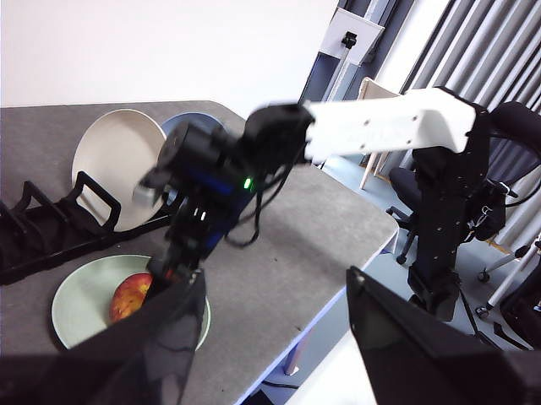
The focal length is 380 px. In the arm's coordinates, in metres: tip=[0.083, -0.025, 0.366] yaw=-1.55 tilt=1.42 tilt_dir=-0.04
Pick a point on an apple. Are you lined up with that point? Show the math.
Apple: at (132, 295)
Where the gripper would land if lowered vertically: below the image
Gap right in the image ≈ -0.078 m
Gap up in the image ≈ 0.280 m
Image right, in the arm's axes = (cos(yaw), sin(yaw)) = (cos(-1.55), sin(-1.55)) = (0.021, -1.000)
Image up, in the arm's axes = (-sin(yaw), cos(yaw)) = (1.000, 0.021)
Move = gap right * image right + gap up * image up = -0.078 * (0.021, -1.000) + 0.280 * (1.000, 0.021) = (0.278, 0.084) m
New position = tip + move = (0.083, -0.025) + (0.278, 0.084) = (0.361, 0.059) m
Length of the move = sqrt(0.278^2 + 0.084^2) = 0.290 m
Lined up (within 0.02 m)? 0.290 >= 0.02, so no
